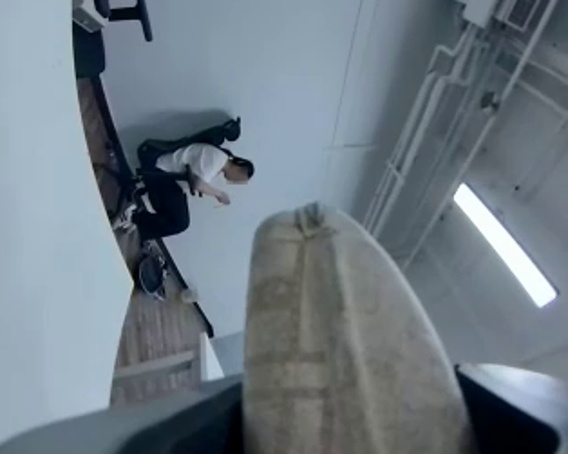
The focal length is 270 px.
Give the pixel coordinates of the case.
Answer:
(328, 359)

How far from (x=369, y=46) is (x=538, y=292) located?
2403 mm

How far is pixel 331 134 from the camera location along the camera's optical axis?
265.1cm

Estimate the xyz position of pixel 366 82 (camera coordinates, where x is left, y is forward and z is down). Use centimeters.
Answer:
(-71.2, 229.8, -137.1)

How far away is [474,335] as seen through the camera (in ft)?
9.34

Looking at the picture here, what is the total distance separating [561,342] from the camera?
163.4 cm

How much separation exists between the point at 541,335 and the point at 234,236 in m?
3.66

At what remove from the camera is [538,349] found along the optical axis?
1.91 m

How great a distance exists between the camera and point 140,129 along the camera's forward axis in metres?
2.16

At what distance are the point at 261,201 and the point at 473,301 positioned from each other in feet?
9.53

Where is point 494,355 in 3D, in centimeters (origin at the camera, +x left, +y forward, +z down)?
(-255.1, 252.8, 165.3)

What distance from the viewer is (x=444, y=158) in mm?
2480

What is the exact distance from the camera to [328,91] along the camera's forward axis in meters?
2.30

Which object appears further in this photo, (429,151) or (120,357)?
(429,151)

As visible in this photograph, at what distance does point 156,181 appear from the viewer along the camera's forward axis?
77.77 inches

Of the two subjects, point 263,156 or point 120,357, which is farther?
point 263,156

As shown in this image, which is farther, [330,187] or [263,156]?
[330,187]

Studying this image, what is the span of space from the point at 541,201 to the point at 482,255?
1.04m
